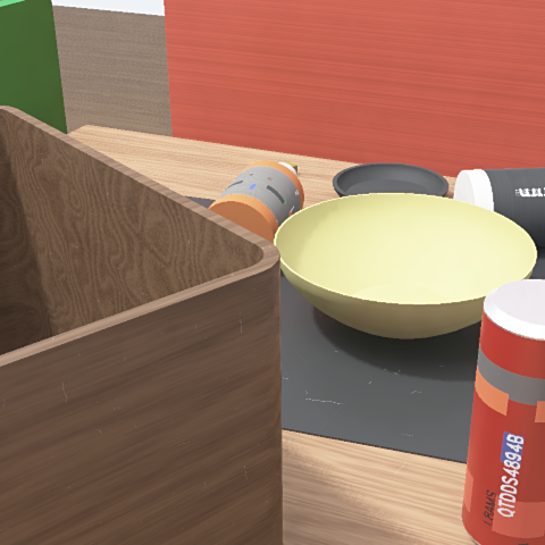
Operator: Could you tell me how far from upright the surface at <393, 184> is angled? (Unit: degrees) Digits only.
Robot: 89
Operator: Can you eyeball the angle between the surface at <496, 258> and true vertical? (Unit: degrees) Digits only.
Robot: 42
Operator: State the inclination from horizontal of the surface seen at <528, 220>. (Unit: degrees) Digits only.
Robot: 86
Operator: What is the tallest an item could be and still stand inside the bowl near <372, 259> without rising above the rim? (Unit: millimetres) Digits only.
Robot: 55
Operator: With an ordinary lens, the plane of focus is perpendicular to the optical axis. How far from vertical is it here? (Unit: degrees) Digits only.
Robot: 27
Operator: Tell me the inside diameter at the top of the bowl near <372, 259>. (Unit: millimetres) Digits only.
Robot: 182
